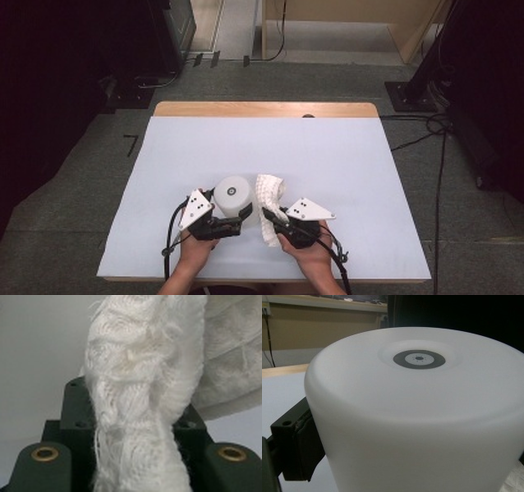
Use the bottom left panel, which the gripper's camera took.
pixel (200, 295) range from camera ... 7.8 cm.
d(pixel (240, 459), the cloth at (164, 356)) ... 2.9 cm.
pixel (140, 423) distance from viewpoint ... 7.3 cm.
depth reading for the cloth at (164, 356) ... 8.1 cm.
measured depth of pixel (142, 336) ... 8.5 cm.
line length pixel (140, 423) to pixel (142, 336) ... 2.5 cm.
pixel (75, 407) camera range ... 9.0 cm.
